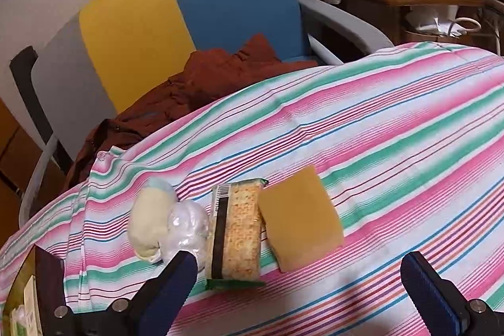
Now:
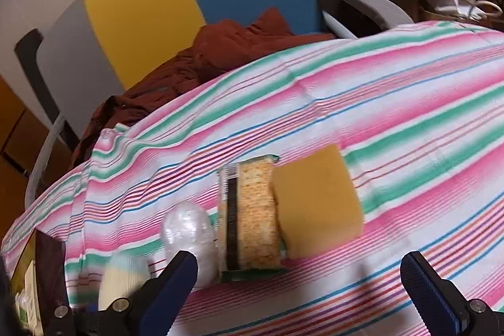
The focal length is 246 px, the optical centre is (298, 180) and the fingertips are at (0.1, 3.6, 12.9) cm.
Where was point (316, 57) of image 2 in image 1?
[301, 84]
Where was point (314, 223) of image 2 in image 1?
[298, 237]
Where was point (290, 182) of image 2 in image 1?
[275, 203]
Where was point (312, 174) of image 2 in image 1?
[296, 194]
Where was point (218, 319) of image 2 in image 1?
[210, 327]
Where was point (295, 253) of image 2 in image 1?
[283, 265]
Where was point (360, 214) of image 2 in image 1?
[340, 229]
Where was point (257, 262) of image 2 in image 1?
[239, 274]
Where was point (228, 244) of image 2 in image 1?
[214, 255]
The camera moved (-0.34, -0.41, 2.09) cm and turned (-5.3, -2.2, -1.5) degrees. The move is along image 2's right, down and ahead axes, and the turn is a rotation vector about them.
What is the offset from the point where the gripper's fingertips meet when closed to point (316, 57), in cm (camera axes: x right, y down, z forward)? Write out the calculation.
Match in image 1: (301, 84)
Lens distortion: too large to triangulate
Depth by eye ≈ 27.9 cm
Right of the camera ≈ 2.2 cm
Down from the camera ≈ -15.3 cm
Offset = (right, down, depth) - fingertips = (2.2, -15.3, 27.9) - (0.1, 3.6, 12.9) = (2.1, -18.9, 15.0) cm
Between the fingers? no
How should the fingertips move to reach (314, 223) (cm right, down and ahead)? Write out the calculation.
Match in image 1: (298, 237)
Lens distortion: small
With the camera's turn undone = (298, 237) rotated by (5.3, 2.2, 1.5) degrees = (306, 214)
Disparity in y = 214 - 223 = -9 px, too small to triangulate
Depth by eye ≈ 15.4 cm
Right of the camera = (x - centre x) · depth / focal length = (314 - 298) · 15.4 / 246 = 1.0 cm
Down from the camera = (y - centre y) · depth / focal length = (223 - 180) · 15.4 / 246 = 2.7 cm
Offset = (right, down, depth) - fingertips = (1.0, 2.7, 15.4) - (0.1, 3.6, 12.9) = (0.9, -0.9, 2.5) cm
Between the fingers? no
